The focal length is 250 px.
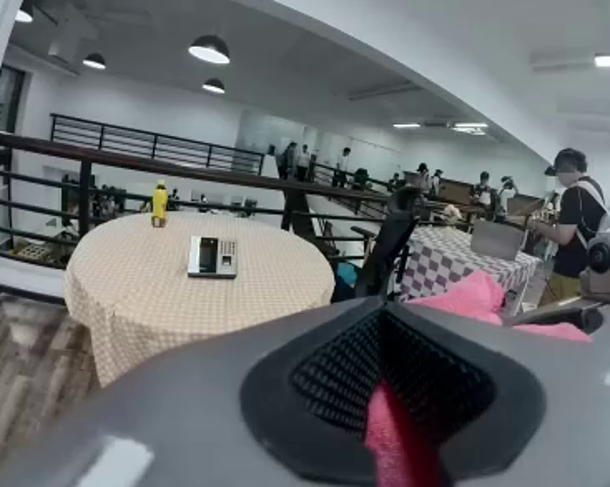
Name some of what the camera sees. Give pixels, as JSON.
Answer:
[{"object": "dark railing", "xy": [132, 150]}]

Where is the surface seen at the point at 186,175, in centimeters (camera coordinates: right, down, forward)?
(-94.0, -48.7, 192.6)

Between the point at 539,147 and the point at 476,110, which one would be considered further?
the point at 539,147

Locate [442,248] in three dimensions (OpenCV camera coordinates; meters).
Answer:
(1.231, 0.094, 2.065)

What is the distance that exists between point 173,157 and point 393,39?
27.620 feet

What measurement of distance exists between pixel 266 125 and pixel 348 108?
327.7 centimetres

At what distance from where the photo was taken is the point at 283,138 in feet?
31.242

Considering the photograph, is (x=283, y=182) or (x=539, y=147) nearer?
(x=283, y=182)

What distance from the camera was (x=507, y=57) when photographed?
2588 mm

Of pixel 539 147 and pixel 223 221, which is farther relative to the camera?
pixel 539 147

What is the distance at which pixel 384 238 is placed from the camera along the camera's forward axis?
1.643 meters

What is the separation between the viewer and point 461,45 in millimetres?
2219

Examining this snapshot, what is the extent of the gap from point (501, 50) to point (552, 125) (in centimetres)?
342.4

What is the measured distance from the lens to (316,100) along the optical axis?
8.251 meters

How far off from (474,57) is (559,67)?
255.5 centimetres

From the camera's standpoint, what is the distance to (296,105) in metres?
8.150

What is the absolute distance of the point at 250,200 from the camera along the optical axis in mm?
9550

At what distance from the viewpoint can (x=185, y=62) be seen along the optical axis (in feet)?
21.679
